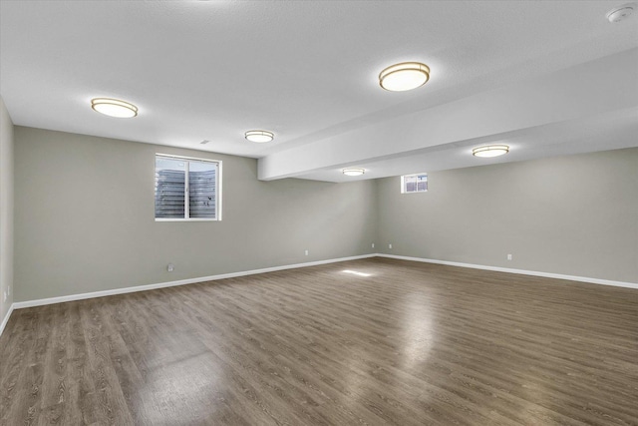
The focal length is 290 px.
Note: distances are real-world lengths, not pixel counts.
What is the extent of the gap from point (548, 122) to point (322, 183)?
19.3ft

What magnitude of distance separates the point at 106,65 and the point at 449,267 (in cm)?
763

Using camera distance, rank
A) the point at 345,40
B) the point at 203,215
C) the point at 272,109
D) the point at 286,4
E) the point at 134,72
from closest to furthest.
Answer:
1. the point at 286,4
2. the point at 345,40
3. the point at 134,72
4. the point at 272,109
5. the point at 203,215

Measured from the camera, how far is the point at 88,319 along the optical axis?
12.2ft

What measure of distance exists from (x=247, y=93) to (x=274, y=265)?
15.4 ft

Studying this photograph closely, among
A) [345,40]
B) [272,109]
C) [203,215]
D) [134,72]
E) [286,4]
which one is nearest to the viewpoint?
[286,4]

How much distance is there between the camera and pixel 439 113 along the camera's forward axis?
3600 mm

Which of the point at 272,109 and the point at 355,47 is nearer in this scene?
the point at 355,47

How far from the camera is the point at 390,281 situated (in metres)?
5.84

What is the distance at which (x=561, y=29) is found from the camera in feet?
6.95

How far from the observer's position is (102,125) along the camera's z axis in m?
4.28

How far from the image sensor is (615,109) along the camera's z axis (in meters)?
2.53

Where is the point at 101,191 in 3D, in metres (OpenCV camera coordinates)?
(-3.66, -0.37, 4.84)

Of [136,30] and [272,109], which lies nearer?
[136,30]

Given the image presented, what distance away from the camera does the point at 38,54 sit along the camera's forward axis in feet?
7.90

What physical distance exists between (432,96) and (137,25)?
288cm

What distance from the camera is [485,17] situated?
1989 mm

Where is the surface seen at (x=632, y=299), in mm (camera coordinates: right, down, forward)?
(4885, 1351, 4488)

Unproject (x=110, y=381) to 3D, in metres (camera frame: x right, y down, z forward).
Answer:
(-1.67, 1.35, 2.30)

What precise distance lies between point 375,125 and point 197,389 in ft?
12.6

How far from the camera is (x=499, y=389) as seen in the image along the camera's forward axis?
216 cm

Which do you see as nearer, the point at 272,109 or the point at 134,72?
the point at 134,72

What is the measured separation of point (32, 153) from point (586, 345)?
7.47 meters
